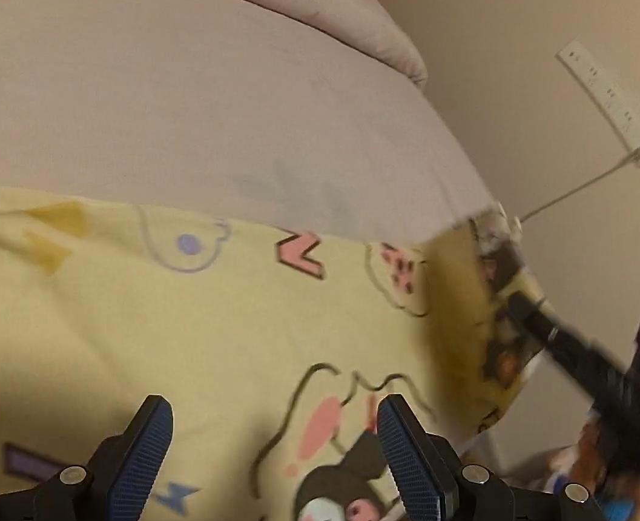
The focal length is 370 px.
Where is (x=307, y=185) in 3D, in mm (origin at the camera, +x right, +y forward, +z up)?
(-9, 297, 60)

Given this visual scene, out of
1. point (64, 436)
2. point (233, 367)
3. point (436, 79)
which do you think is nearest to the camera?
point (64, 436)

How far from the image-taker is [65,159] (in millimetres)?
170

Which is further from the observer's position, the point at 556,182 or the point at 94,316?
the point at 556,182

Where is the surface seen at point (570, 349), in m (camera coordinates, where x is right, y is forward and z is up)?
(0.168, 0.203, -0.053)

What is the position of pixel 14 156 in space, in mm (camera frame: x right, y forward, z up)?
(-165, 150, 64)

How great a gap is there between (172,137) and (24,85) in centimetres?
11.7

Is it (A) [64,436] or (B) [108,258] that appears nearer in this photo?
(A) [64,436]

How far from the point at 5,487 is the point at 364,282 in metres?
0.254

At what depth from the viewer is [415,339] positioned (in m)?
0.284

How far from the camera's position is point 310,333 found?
0.219m

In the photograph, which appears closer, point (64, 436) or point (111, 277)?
point (64, 436)

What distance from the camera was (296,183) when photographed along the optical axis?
290mm

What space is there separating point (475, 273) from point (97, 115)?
0.977 ft

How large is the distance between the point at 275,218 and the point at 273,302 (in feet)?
0.215

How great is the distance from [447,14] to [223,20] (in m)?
1.019

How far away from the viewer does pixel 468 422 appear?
0.284m

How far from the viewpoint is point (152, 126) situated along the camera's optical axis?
0.225 meters

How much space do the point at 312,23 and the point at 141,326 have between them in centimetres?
61.6

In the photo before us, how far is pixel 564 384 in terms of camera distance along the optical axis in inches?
37.45

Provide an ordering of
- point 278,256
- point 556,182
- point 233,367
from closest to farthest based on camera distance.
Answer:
point 233,367, point 278,256, point 556,182

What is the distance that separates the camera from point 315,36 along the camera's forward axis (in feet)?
1.808

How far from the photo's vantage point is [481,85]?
1003 millimetres
